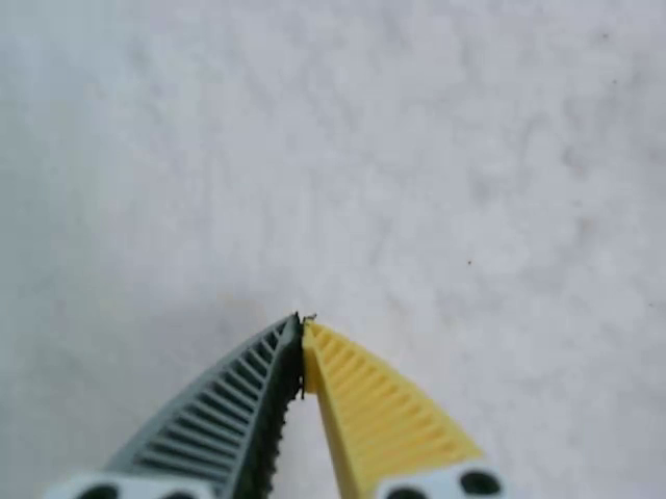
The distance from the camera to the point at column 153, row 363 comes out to one hundred thirty-nine millimetres.
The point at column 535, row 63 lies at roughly one hundred fifty-six millimetres from the camera.
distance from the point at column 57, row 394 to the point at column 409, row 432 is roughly one hundred seven millimetres
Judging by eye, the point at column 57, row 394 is one hundred thirty-eight millimetres from the camera.
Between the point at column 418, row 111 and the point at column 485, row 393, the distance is ninety millimetres.
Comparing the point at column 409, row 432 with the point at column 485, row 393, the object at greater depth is the point at column 485, row 393.
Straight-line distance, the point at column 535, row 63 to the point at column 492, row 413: one hundred thirteen millimetres.
